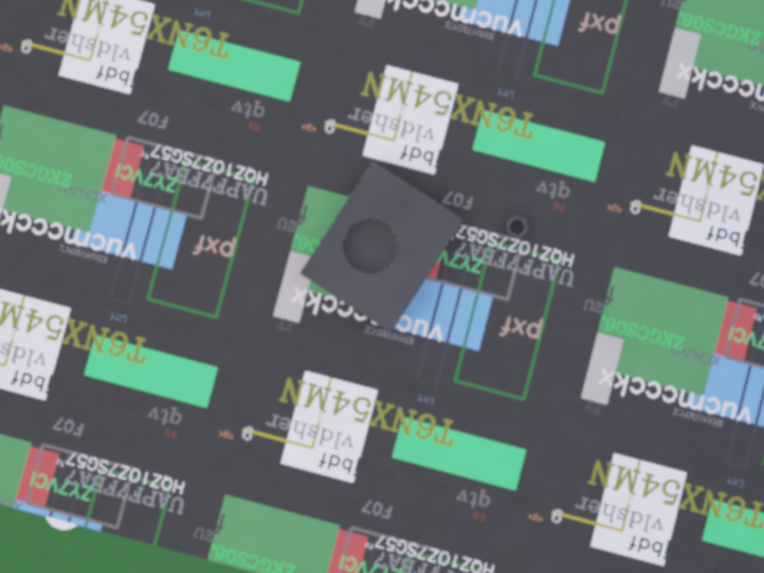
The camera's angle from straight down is 2 degrees.
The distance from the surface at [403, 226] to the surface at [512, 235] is 52 mm.
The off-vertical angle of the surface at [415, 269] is 90 degrees.
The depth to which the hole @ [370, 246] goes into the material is 5 mm.
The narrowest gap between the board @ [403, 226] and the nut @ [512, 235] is 20 mm.
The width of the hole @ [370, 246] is 25 mm.
